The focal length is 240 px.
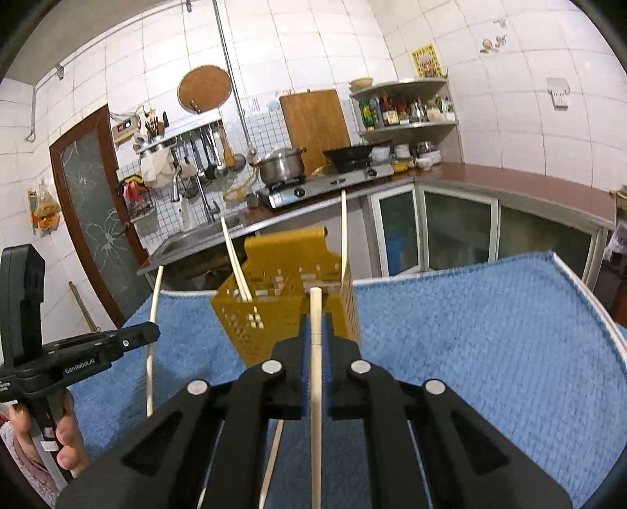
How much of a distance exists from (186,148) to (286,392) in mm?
1601

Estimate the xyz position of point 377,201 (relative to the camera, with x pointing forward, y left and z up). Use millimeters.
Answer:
(1201, -330, 292)

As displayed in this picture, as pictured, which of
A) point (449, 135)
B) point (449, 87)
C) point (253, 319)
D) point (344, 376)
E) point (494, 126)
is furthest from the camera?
point (449, 135)

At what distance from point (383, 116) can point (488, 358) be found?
168.2cm

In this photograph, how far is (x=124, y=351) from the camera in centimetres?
14.1

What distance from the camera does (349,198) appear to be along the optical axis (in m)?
1.139

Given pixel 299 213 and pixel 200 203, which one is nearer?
pixel 299 213

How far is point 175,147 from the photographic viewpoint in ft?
3.988

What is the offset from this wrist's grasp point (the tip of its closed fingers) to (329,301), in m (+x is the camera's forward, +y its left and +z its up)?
(0.084, -0.012, -0.003)

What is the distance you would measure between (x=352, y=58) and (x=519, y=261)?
189.6 centimetres

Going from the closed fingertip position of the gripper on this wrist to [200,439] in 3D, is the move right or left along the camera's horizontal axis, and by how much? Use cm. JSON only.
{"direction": "left", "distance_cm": 3.2}

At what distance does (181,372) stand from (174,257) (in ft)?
2.538

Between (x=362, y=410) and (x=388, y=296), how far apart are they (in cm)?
33.9

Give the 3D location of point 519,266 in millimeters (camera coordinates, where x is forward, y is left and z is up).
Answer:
(329, -384, -18)

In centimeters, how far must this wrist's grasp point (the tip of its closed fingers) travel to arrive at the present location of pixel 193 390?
7.9

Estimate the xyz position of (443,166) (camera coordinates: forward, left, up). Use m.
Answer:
(1.383, -0.873, 0.615)

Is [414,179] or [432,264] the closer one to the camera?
[414,179]

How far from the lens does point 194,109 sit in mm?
1194

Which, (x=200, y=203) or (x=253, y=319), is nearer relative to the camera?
(x=253, y=319)

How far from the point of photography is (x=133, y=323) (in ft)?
1.553

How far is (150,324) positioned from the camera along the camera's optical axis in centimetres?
17.5

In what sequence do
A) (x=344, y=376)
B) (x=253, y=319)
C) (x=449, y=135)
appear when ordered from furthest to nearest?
(x=449, y=135), (x=253, y=319), (x=344, y=376)

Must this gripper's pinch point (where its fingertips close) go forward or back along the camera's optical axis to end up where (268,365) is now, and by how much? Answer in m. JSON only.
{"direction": "back", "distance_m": 0.052}

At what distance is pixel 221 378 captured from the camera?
296 millimetres

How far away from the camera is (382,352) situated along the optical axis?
284 millimetres

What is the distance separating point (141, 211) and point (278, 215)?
891 mm

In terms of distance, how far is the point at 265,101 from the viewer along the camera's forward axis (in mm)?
1342
